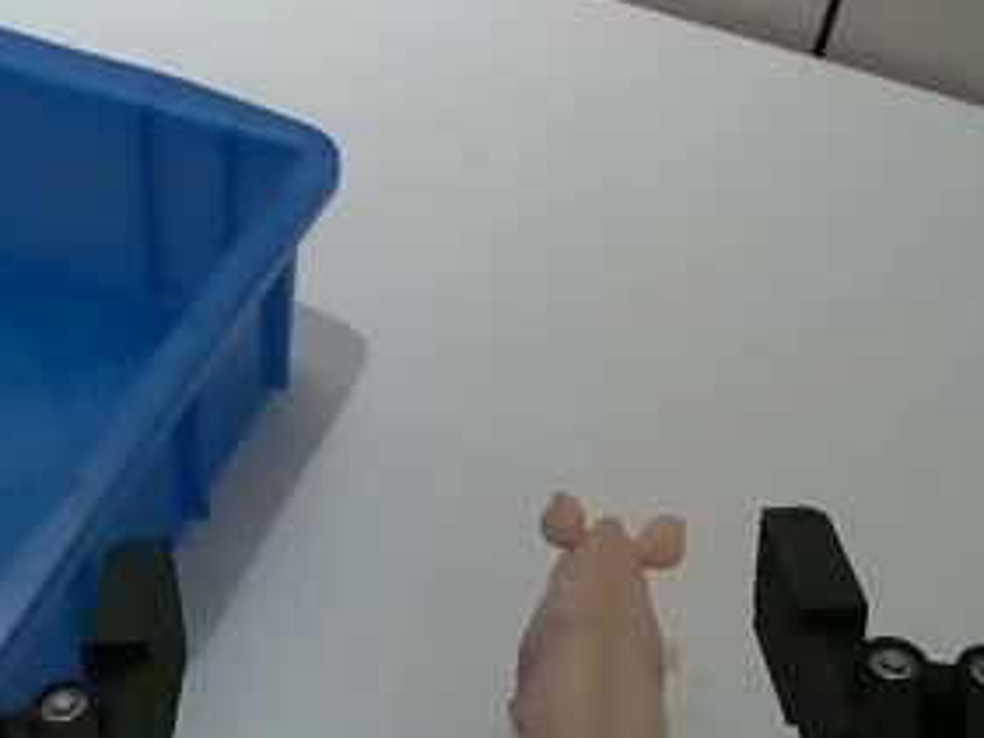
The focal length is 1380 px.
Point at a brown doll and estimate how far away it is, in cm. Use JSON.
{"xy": [593, 662], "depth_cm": 26.8}
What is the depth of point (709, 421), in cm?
38.4
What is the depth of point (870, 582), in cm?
34.7
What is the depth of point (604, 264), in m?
0.43
